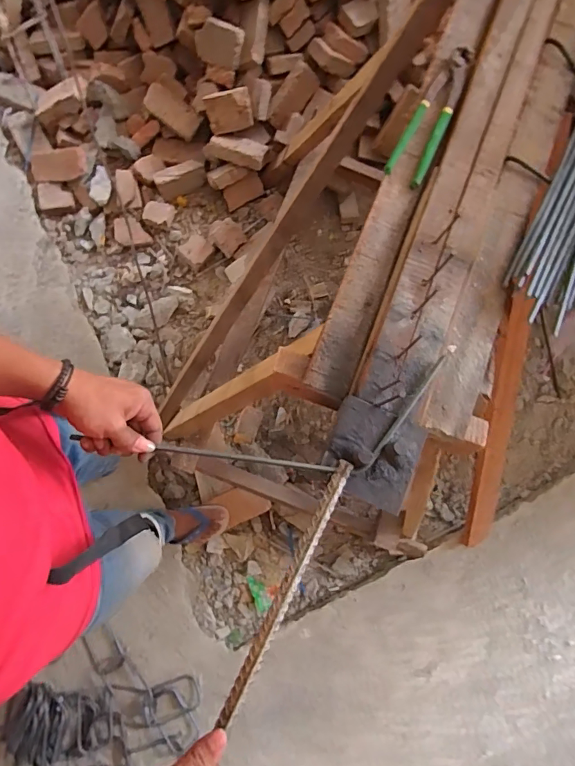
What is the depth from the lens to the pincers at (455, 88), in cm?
59.9
